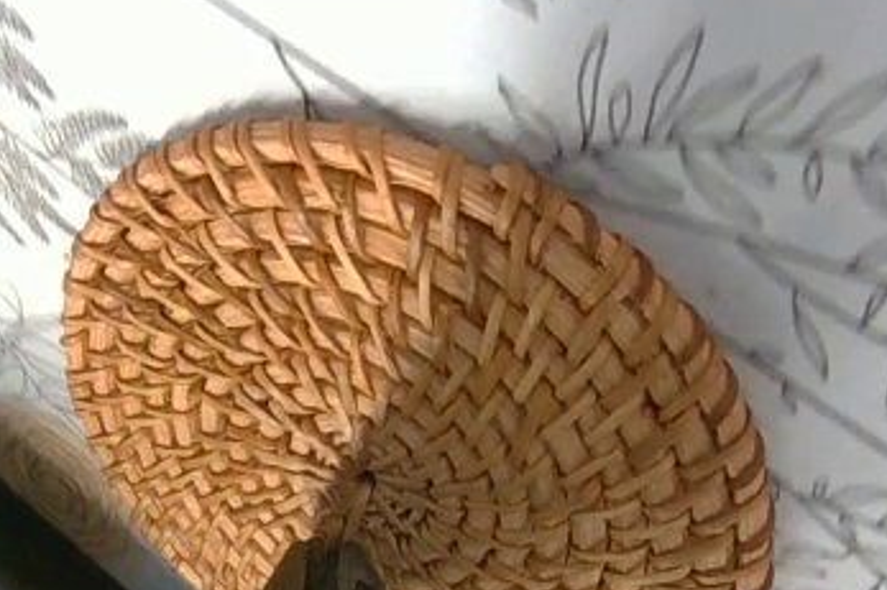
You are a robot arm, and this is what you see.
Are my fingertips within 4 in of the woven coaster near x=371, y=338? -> yep
